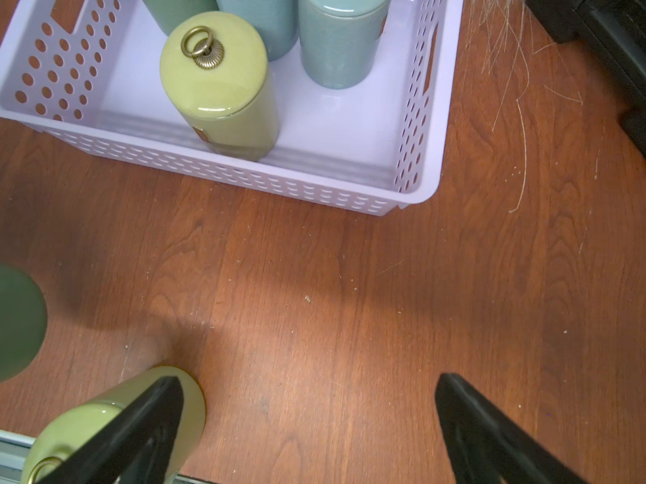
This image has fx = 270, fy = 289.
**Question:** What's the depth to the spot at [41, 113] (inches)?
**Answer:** approx. 8.7 in

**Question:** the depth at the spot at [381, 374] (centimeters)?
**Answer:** approx. 24.9 cm

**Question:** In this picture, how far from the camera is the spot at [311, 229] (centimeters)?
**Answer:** approx. 26.4 cm

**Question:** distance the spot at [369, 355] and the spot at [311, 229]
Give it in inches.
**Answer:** approx. 4.8 in

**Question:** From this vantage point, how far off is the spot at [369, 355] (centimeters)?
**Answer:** approx. 25.1 cm

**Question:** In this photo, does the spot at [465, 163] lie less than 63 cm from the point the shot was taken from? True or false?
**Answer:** true

